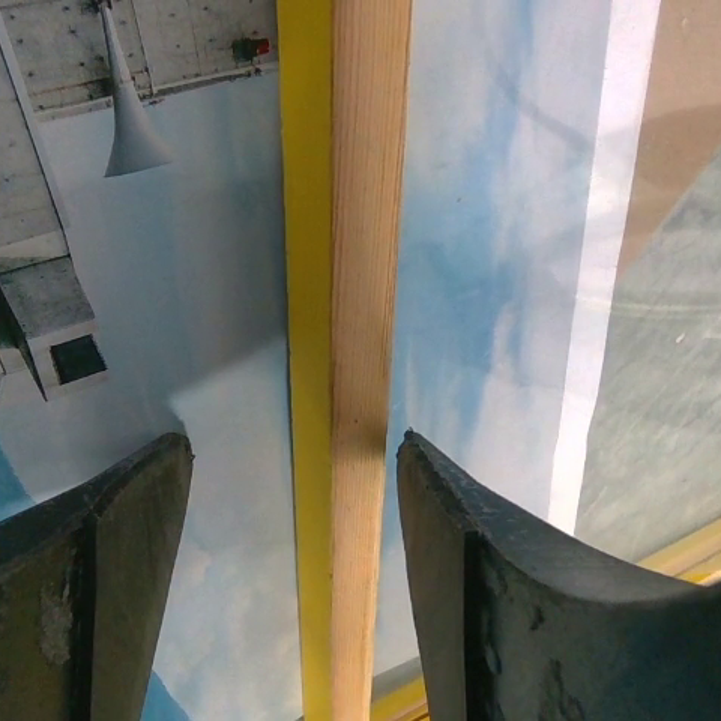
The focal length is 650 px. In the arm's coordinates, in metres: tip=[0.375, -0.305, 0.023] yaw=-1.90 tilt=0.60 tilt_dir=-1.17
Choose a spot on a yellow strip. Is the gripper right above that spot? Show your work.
Yellow strip: at (316, 607)
Spot straight below the gripper: (267, 417)
Error right in the image ≈ 0.010 m
Error up in the image ≈ -0.064 m
Image right, in the arm's axes = (cos(yaw), sin(yaw)) = (cos(-1.90), sin(-1.90)) = (-0.323, -0.946)
Image up, in the arm's axes = (-sin(yaw), cos(yaw)) = (0.946, -0.323)
Move = error right × image right + error up × image up = 0.010 × (-0.323, -0.946) + (-0.064) × (0.946, -0.323) = (-0.064, 0.011) m
New position = tip + move = (0.375, -0.305) + (-0.064, 0.011) = (0.311, -0.294) m
Distance to move = √((-0.064)² + 0.011²) = 0.065 m
Lined up (within 0.02 m)? 0.065 ≥ 0.02, so no
